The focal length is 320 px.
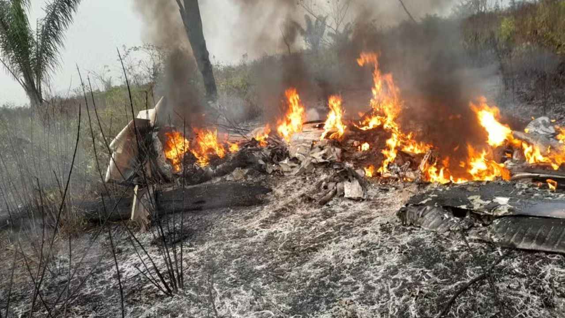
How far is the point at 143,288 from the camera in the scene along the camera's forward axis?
3926 mm

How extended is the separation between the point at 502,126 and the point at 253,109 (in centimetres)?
926

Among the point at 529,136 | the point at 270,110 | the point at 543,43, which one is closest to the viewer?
the point at 529,136

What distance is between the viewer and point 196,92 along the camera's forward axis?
13414mm

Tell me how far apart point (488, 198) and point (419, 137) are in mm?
2850

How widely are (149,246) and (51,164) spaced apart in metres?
3.90

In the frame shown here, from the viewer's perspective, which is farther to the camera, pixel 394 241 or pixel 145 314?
pixel 394 241

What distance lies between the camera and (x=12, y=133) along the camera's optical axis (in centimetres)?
804

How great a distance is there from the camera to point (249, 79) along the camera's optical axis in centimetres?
1786

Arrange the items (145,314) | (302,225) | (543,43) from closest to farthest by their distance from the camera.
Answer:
(145,314) < (302,225) < (543,43)

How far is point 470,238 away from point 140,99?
12437 millimetres

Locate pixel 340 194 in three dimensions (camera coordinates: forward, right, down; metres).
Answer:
(5.80, 1.04, 0.64)

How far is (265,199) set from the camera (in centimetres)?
637

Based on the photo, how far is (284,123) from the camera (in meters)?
10.6

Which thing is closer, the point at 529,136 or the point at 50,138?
the point at 529,136

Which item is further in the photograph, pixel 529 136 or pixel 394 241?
pixel 529 136

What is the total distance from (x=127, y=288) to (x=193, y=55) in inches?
454

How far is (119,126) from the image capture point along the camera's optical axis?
1044cm

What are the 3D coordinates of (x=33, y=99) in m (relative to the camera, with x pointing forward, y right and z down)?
(9.33, -7.16, -1.72)

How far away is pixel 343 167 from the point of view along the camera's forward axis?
665 cm

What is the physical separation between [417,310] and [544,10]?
1109 centimetres

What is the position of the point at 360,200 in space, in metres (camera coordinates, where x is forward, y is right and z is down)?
(5.58, 1.34, 0.72)

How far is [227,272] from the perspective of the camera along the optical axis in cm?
399
